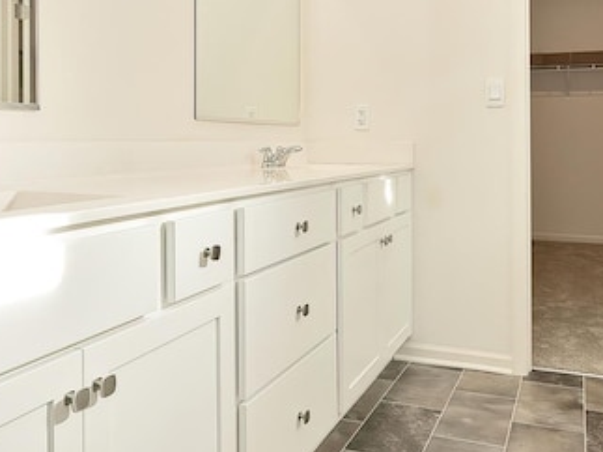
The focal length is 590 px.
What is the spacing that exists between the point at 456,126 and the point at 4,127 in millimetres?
1756

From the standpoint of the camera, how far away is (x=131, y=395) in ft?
3.58

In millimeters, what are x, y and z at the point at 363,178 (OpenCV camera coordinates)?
(219, -168, 2045)

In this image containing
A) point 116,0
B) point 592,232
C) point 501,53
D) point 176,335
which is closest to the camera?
point 176,335

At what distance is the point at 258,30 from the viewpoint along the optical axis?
7.80ft

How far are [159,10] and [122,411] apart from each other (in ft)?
4.16

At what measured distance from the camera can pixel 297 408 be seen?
167cm

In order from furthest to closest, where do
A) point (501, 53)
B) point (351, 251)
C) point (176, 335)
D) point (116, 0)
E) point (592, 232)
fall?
1. point (592, 232)
2. point (501, 53)
3. point (351, 251)
4. point (116, 0)
5. point (176, 335)

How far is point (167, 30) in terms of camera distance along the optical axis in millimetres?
1893

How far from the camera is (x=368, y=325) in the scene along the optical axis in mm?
2157

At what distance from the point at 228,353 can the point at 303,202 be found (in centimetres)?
47

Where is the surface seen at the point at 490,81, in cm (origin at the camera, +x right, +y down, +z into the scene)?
(81, -62, 242)

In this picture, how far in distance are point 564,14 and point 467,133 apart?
10.9ft

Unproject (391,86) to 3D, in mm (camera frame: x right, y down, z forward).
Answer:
(410, -633, 2616)

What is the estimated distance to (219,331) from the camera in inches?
52.1

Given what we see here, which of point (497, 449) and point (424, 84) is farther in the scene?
point (424, 84)

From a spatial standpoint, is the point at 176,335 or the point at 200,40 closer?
the point at 176,335

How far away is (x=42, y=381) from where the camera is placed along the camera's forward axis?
3.03 ft

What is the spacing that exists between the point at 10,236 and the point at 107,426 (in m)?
0.37

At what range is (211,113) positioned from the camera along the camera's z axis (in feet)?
7.00

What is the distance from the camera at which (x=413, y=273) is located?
2.68 meters

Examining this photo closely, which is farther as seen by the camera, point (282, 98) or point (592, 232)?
point (592, 232)

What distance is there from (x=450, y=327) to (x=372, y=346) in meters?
0.59
